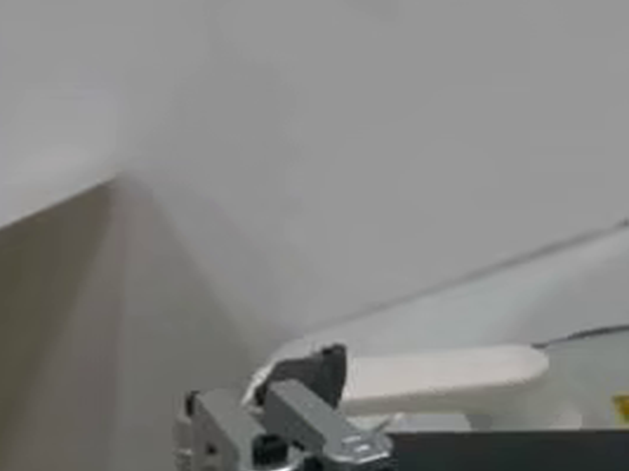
**How far is the surface at (128, 34) from where the picture was taken? A rough figure will do.**
Roughly 696 millimetres from the viewpoint.

**Quick one: depth of the surface at (250, 135)? A rough figure will do.**
Estimated at 697 millimetres.

**How far does the camera sit from the surface at (90, 279)? A rough figure will do.**
Its depth is about 778 millimetres.

**Out of the surface at (31, 453) and the surface at (608, 50), which one is the farther away?**
Farther: the surface at (31, 453)

**Say the depth of the surface at (566, 194). A rough figure will do.**
Around 645 millimetres.

